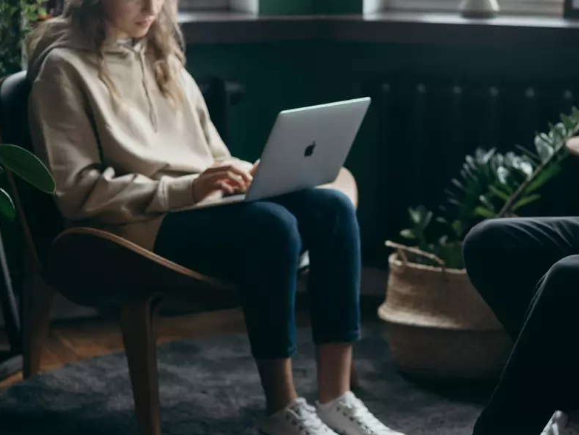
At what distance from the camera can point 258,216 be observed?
2.36m

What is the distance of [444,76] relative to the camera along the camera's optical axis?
3.35m

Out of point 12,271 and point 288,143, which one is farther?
point 12,271

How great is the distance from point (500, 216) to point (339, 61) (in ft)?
2.91

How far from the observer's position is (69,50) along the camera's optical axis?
244cm

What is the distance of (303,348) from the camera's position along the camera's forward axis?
3.09 meters

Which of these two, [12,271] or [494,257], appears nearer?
[494,257]

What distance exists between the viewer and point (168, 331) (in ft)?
10.6

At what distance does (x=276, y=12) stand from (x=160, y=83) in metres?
0.93

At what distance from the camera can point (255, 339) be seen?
238cm

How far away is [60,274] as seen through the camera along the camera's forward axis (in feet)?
7.77

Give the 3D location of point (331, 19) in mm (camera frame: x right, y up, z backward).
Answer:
(119, 562, -3354)

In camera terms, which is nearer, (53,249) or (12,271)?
(53,249)

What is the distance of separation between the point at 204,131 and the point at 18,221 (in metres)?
0.57

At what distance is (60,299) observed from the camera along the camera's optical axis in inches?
131

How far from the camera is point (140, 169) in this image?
2.45 meters

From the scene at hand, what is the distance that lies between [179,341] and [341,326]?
800mm

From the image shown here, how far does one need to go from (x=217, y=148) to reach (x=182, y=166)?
24 centimetres

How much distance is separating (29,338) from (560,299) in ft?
4.20

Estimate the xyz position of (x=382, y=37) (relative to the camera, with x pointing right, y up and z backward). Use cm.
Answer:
(26, 51, -332)

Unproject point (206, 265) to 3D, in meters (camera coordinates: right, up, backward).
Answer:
(-0.17, -0.10, -2.36)
